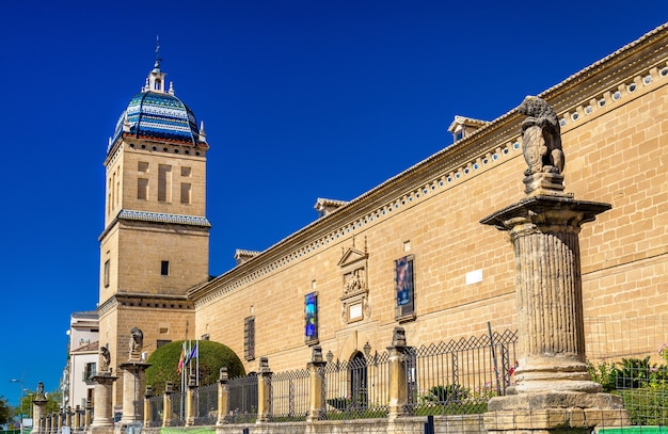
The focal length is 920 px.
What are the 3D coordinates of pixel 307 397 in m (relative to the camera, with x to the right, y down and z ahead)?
(-0.54, 3.69, 18.75)

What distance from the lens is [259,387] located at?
727 inches

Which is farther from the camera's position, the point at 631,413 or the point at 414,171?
the point at 414,171

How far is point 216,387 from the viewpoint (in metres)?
21.3

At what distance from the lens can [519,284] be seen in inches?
344

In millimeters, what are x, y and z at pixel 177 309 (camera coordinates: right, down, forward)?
(-6841, 4063, 40062)

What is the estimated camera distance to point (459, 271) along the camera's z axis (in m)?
20.6

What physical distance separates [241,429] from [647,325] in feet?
27.0

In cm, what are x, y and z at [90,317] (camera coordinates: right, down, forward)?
(-1836, 755, 6894)

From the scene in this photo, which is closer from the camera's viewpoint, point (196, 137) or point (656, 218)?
point (656, 218)

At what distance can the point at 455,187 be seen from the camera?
2114 cm

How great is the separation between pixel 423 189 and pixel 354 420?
9.04m

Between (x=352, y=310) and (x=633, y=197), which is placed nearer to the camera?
(x=633, y=197)

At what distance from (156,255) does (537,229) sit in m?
33.0

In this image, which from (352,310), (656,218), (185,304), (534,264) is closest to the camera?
(534,264)

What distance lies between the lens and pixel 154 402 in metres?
26.1

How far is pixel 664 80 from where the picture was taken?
49.4 ft

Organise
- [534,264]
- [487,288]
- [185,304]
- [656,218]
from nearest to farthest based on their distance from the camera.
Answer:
[534,264] → [656,218] → [487,288] → [185,304]

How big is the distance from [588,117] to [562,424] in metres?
10.2

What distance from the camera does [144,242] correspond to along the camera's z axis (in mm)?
40000

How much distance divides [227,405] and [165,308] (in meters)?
20.2

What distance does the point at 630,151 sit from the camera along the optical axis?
15867 millimetres

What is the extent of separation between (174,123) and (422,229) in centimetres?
2237
